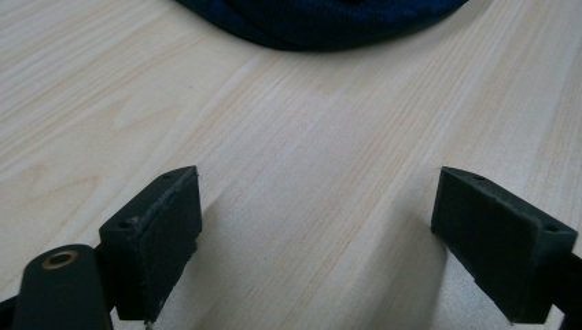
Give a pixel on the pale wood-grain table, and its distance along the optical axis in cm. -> 330,138, 12.2 cm
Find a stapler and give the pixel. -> Not visible
